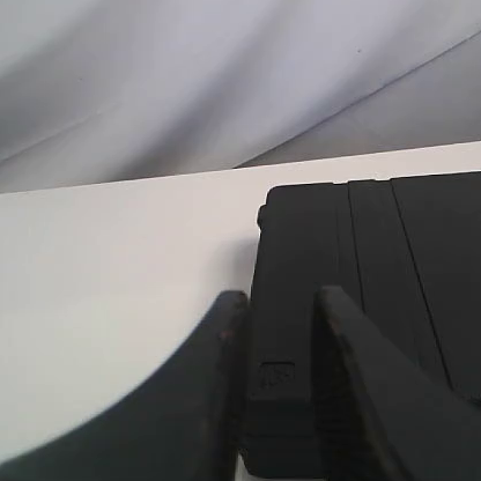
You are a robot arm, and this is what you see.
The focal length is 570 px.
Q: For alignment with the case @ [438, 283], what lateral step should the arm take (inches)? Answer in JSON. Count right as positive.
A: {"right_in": 4.0}
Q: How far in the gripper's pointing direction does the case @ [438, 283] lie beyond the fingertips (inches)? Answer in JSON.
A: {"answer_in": 8.5}
